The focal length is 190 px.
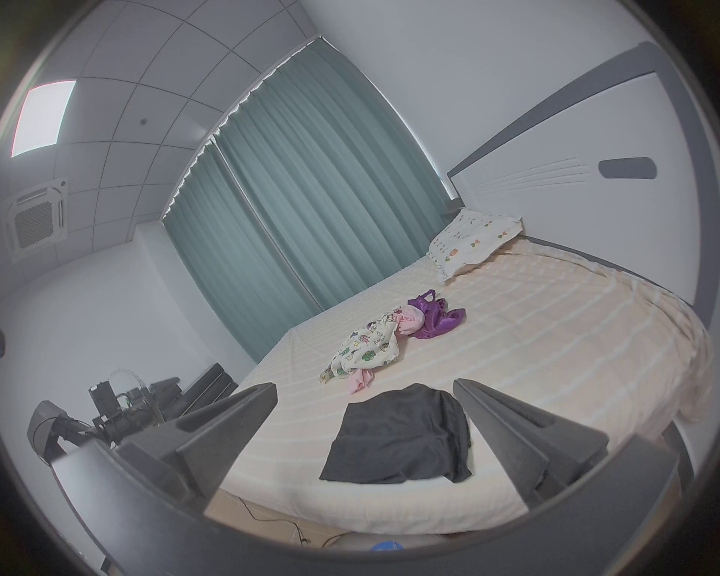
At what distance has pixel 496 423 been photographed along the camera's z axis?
0.054 metres

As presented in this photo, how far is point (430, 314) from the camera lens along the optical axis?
62.3 cm

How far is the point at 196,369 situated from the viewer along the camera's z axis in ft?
7.111

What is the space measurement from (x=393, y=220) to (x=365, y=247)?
367 mm

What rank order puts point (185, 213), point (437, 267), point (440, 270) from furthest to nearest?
point (185, 213) → point (437, 267) → point (440, 270)

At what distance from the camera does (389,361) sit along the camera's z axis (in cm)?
58.6

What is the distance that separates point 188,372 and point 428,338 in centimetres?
317.3

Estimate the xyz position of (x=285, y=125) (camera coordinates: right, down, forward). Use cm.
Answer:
(-73.5, -161.7, 150.0)

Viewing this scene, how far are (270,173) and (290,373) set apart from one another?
187.5 centimetres

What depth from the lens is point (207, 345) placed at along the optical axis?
2233 mm

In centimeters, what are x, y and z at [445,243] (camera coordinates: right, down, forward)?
(51.5, -27.2, 109.0)

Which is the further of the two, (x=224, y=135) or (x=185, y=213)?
(x=185, y=213)

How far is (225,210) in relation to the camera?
191.6 cm

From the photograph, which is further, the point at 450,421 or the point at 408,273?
the point at 408,273

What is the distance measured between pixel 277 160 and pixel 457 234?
5.922 ft

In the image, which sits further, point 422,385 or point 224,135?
point 224,135

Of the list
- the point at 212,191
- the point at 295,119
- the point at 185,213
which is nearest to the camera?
the point at 295,119

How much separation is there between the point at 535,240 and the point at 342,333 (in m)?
1.041

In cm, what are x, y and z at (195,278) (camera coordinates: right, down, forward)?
(-246.9, -16.0, 238.5)

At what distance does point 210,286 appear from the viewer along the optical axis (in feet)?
7.782

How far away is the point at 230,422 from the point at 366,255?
1.856 meters

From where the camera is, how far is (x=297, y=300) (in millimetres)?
2185

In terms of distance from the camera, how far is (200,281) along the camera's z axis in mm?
2382
